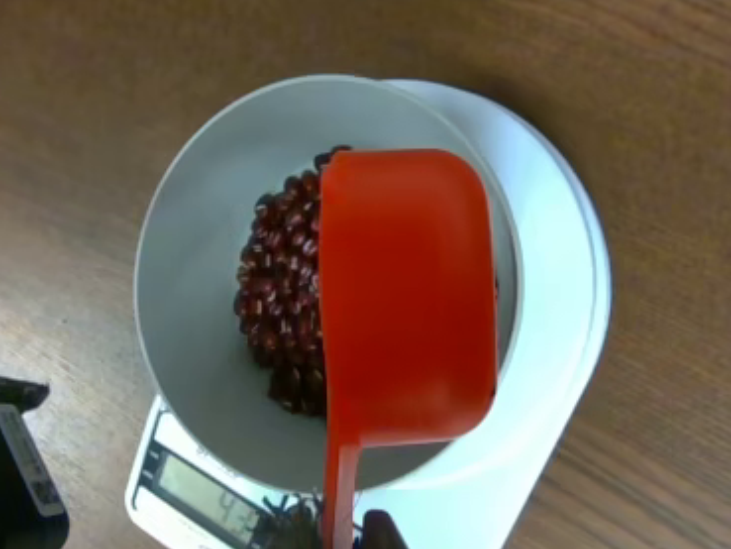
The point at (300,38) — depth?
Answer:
28.3 cm.
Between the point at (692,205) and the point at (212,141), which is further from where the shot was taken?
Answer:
The point at (692,205).
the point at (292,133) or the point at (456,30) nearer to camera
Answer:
The point at (292,133).
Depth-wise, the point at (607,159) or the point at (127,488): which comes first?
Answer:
The point at (607,159).
